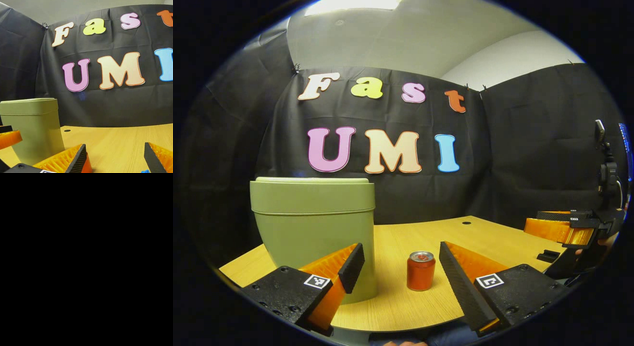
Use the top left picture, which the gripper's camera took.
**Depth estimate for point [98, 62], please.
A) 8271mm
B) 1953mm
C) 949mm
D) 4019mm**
C

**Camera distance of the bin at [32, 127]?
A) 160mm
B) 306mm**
B

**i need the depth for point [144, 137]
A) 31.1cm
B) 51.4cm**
B

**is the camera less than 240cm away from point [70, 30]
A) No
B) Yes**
B

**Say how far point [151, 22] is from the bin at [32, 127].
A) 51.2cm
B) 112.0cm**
B

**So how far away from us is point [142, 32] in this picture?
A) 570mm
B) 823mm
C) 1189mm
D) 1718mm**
B

